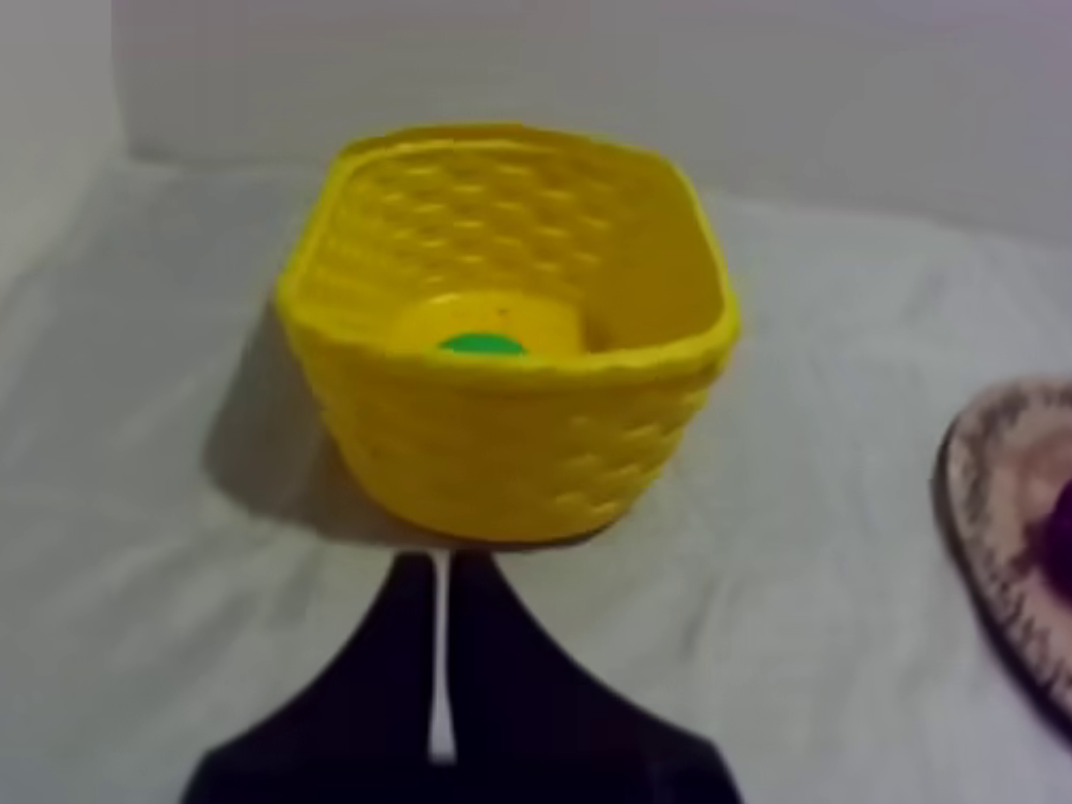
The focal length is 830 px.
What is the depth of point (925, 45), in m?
0.553
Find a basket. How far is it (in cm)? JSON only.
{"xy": [510, 385], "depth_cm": 29.1}
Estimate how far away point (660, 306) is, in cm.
42.0
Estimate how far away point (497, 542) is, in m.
0.373
